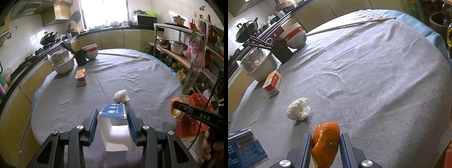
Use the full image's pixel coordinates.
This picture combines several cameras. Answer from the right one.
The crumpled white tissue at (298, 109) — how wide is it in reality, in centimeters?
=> 5.1 centimeters
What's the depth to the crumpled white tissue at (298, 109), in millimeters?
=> 285 millimeters
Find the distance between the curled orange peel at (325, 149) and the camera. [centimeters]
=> 10.6 centimeters
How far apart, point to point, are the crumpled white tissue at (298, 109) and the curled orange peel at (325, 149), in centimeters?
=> 18.7 centimeters
